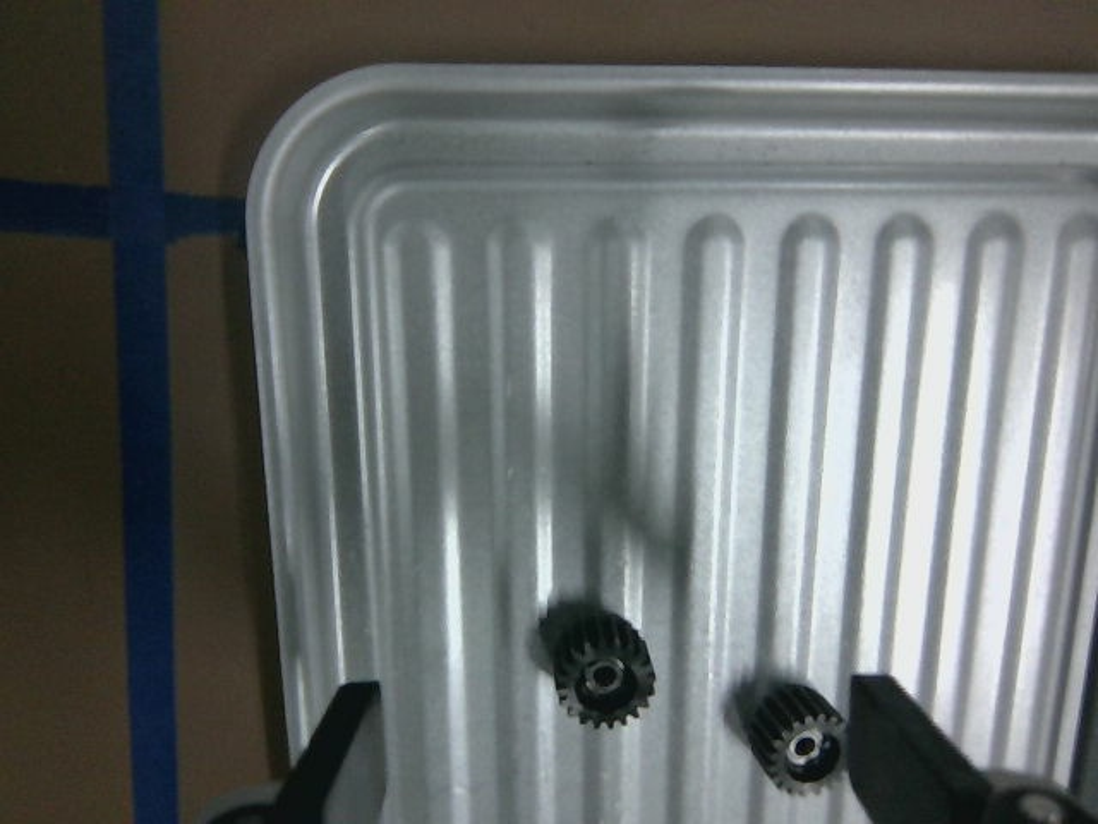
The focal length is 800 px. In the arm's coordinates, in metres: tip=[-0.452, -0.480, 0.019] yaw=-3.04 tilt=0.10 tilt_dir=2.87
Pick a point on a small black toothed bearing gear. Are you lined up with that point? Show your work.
Small black toothed bearing gear: pixel (604, 673)
Where the gripper would land: (599, 665)
Gap right in the picture ≈ 0.001 m
Gap up in the picture ≈ -0.005 m
Picture right, in the arm's axes = (cos(yaw), sin(yaw)) = (cos(-3.04), sin(-3.04)) = (-0.995, -0.101)
Picture up, in the arm's axes = (-sin(yaw), cos(yaw)) = (0.101, -0.995)
Move = gap right * picture right + gap up * picture up = 0.001 * (-0.995, -0.101) + (-0.005) * (0.101, -0.995) = (-0.002, 0.005) m
Goal = tip + move = (-0.452, -0.480) + (-0.002, 0.005) = (-0.454, -0.475) m
Distance to move = sqrt((-0.002)^2 + 0.005^2) = 0.005 m
Lined up (within 0.02 m)? 0.005 < 0.02, so yes
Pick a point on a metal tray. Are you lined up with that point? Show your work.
Metal tray: pixel (714, 352)
Where the gripper would land: (599, 665)
Gap right in the picture ≈ 0.027 m
Gap up in the picture ≈ 0.067 m
Picture right, in the arm's axes = (cos(yaw), sin(yaw)) = (cos(-3.04), sin(-3.04)) = (-0.995, -0.101)
Picture up, in the arm's axes = (-sin(yaw), cos(yaw)) = (0.101, -0.995)
Move = gap right * picture right + gap up * picture up = 0.027 * (-0.995, -0.101) + 0.067 * (0.101, -0.995) = (-0.020, -0.069) m
Goal = tip + move = (-0.452, -0.480) + (-0.020, -0.069) = (-0.472, -0.549) m
Distance to move = sqrt((-0.020)^2 + (-0.069)^2) = 0.072 m
Lined up (within 0.02 m)? 0.072 >= 0.02, so no
